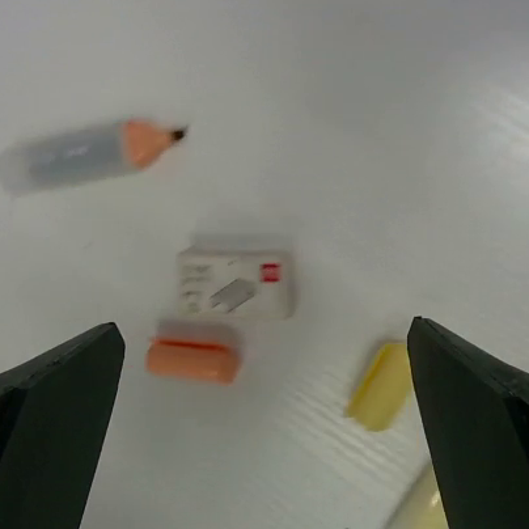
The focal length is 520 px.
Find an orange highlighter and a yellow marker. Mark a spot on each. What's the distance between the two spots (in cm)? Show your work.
Orange highlighter: at (208, 362), depth ≈ 23.7 cm
Yellow marker: at (377, 401), depth ≈ 22.3 cm
Gap in the image plane ≈ 7.6 cm
Depth gap = 23.7 − 22.3 = 1.4 cm
Distance = √(gap in the image plane² + depth gap²) = √(7.6² + 1.4²) = 7.7 cm
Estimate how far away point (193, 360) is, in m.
0.24
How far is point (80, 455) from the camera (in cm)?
11.8
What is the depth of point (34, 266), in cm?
27.1
